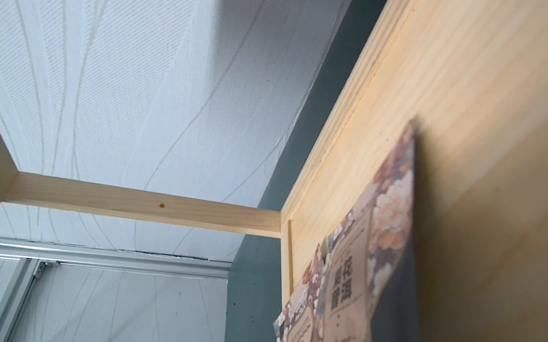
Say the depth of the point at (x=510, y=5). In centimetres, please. 8.3 centimetres
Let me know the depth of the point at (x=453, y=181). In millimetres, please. 91 millimetres
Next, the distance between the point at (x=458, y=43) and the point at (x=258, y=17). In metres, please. 0.231 metres
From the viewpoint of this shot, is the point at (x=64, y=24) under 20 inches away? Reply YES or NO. YES
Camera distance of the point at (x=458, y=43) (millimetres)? 101 millimetres
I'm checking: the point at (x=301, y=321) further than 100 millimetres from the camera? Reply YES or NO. YES
